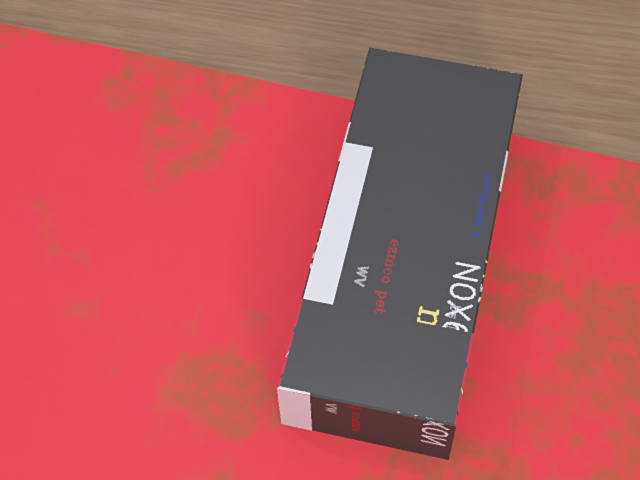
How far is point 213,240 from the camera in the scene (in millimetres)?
527

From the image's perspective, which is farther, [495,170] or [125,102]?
[125,102]

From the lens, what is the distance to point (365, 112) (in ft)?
1.681

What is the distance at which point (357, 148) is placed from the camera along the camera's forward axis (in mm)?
503

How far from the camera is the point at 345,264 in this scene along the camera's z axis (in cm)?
47.7

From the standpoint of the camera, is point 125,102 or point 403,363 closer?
point 403,363

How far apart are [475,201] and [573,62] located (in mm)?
123

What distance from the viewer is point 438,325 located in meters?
0.463

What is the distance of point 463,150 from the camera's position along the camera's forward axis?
502 mm

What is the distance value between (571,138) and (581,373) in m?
0.117

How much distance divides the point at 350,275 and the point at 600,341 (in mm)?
111

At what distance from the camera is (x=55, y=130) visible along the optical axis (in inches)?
21.92

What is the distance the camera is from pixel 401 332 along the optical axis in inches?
18.18

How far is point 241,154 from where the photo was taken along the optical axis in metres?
0.549

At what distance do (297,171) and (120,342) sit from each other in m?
0.111

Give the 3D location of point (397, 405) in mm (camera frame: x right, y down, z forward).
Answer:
(29, 61, 447)

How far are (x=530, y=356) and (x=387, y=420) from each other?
3.05 inches

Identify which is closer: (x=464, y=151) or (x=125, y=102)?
(x=464, y=151)

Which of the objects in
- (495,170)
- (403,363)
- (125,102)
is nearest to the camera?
(403,363)

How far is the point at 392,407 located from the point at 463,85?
151 mm

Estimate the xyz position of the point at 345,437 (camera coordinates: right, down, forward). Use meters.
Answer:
(0.010, 0.078, 0.480)

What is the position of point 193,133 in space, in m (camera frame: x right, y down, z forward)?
(-0.058, -0.049, 0.555)

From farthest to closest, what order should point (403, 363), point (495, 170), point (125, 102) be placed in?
point (125, 102) → point (495, 170) → point (403, 363)
